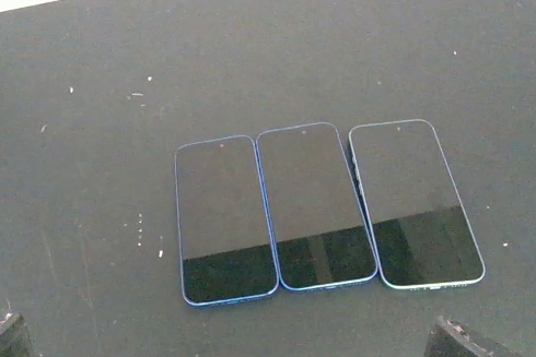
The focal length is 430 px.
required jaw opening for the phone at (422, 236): 2.9 inches.
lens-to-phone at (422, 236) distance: 12.6 inches.
